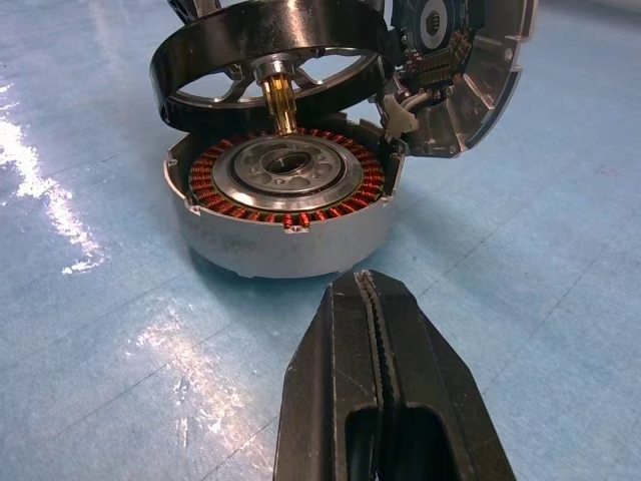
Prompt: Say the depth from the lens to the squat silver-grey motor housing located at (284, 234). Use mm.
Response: The z-distance from the camera to the squat silver-grey motor housing located at (284, 234) is 130 millimeters.

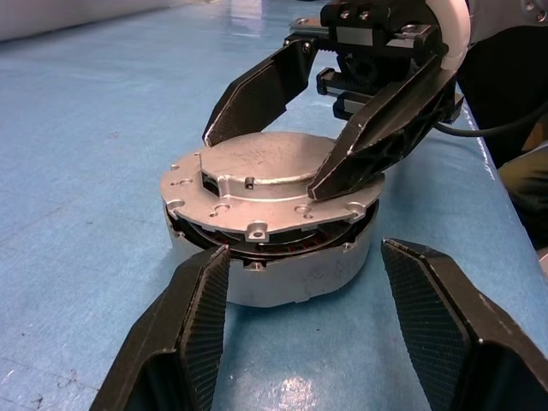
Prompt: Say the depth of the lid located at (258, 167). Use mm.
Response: The z-distance from the camera to the lid located at (258, 167) is 126 millimeters.

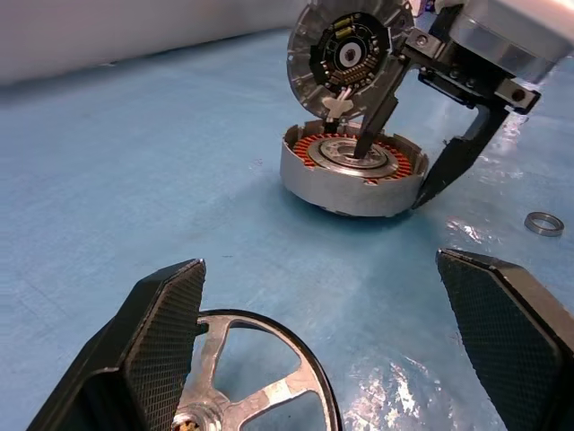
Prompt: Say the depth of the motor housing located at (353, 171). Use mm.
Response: The z-distance from the camera to the motor housing located at (353, 171) is 213 millimeters.

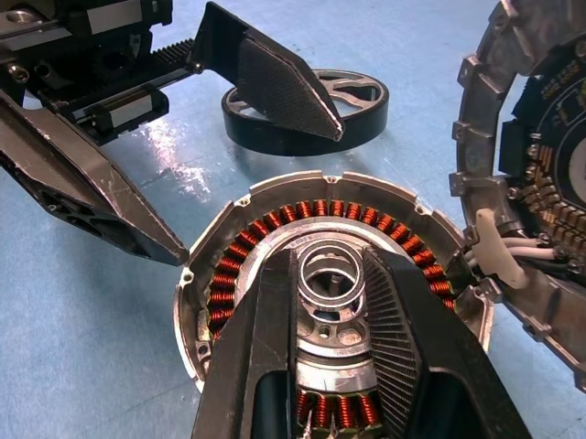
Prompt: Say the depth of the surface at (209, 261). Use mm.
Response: The z-distance from the camera to the surface at (209, 261) is 123 millimeters.

